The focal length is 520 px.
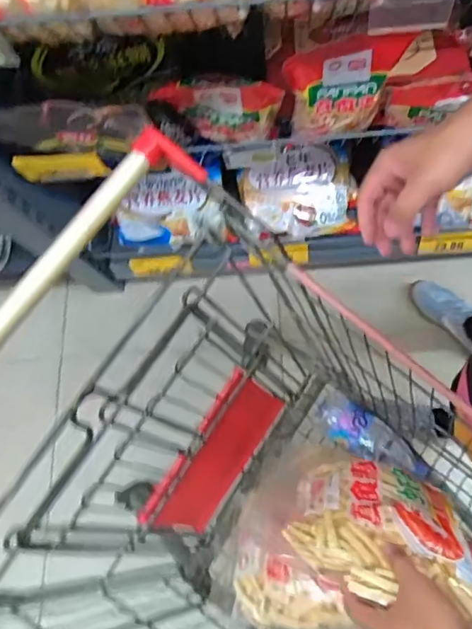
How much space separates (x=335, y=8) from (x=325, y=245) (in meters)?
0.709

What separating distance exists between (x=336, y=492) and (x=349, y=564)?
0.080 metres

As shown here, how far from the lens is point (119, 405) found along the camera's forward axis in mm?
588

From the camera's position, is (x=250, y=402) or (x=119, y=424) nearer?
(x=119, y=424)

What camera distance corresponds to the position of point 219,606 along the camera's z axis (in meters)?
0.901

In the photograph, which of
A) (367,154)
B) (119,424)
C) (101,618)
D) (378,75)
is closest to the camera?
(119,424)

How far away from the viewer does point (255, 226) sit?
125.1 cm

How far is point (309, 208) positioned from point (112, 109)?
2.090 ft

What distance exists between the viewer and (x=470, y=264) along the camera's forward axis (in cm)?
145.7

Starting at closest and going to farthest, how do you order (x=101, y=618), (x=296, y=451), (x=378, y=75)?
(x=101, y=618), (x=378, y=75), (x=296, y=451)

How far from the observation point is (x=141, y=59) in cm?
96.5

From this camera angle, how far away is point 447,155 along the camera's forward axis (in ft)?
1.278

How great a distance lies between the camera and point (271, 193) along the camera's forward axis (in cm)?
124.2

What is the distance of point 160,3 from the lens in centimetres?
58.2

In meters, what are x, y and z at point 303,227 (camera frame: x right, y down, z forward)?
(0.170, -0.218, 1.257)

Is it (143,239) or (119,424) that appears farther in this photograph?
(143,239)

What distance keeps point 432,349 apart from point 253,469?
0.722 m

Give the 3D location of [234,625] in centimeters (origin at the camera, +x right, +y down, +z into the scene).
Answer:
(0.5, 45.4, 83.8)

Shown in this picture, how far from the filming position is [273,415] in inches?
38.45

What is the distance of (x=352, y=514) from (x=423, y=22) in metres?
0.613

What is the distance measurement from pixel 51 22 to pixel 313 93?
15.58 inches

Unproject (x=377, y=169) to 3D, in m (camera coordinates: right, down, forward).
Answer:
(0.124, -0.127, 0.433)

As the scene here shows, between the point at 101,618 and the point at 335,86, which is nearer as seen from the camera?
the point at 101,618
